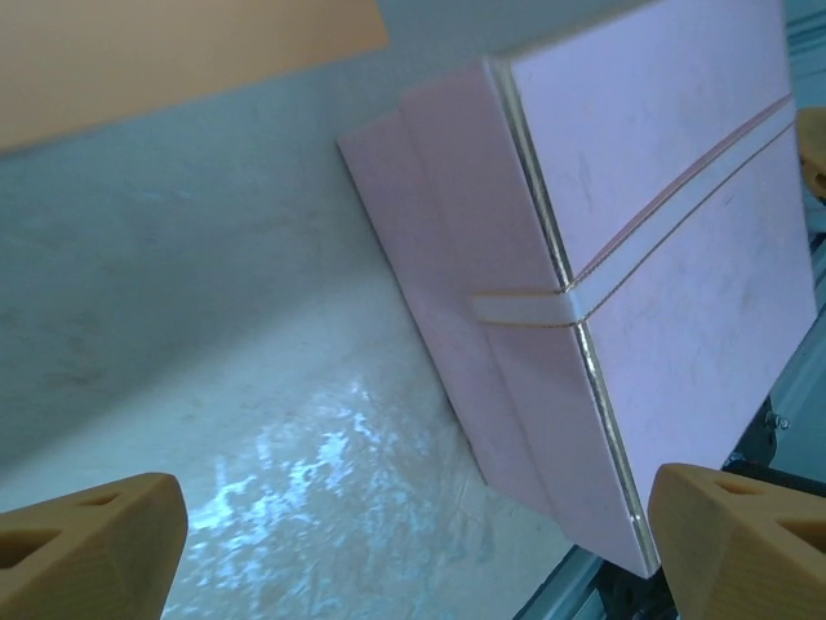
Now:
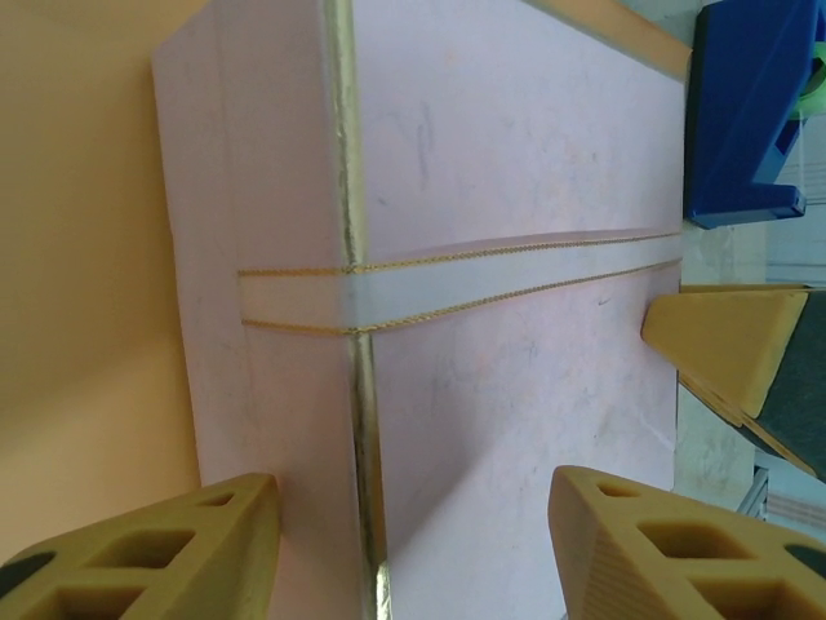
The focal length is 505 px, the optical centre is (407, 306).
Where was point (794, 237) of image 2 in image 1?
out of view
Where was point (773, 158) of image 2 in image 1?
out of view
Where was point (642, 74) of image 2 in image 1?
out of view
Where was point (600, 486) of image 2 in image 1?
on the gripper
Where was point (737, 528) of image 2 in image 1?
on the gripper
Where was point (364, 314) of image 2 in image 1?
moved
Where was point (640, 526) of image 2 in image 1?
on the gripper
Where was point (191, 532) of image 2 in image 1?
on the gripper
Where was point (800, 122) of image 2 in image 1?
out of view
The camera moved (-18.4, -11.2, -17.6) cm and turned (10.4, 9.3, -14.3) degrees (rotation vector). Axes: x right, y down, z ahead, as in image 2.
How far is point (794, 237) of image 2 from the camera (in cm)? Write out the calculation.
Same point in image 1: out of view, so can't triangulate
Estimated depth: about 61.6 cm
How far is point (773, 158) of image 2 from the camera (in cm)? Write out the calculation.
Same point in image 1: out of view, so can't triangulate
Estimated depth: about 33.7 cm
